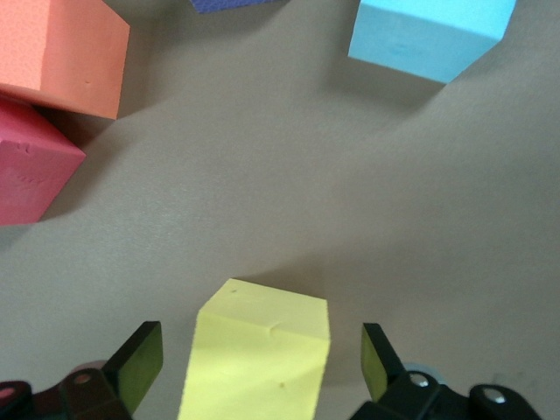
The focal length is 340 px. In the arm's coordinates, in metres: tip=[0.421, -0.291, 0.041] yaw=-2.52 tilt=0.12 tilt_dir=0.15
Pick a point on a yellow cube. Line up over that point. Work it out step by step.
Yellow cube: pixel (259, 359)
Going straight down, the gripper lands at: (261, 341)
Error right in the picture ≈ 0.000 m
Error up in the picture ≈ -0.004 m
Picture right, in the arm's axes = (cos(yaw), sin(yaw)) = (cos(-2.52), sin(-2.52)) = (-0.813, -0.582)
Picture up, in the arm's axes = (-sin(yaw), cos(yaw)) = (0.582, -0.813)
Move = error right × picture right + error up × picture up = 0.000 × (-0.813, -0.582) + (-0.004) × (0.582, -0.813) = (-0.002, 0.003) m
New position = tip + move = (0.421, -0.291) + (-0.002, 0.003) = (0.419, -0.288) m
Distance to move = √((-0.002)² + 0.003²) = 0.004 m
Lined up already (within 0.02 m)? 0.004 < 0.02, so yes
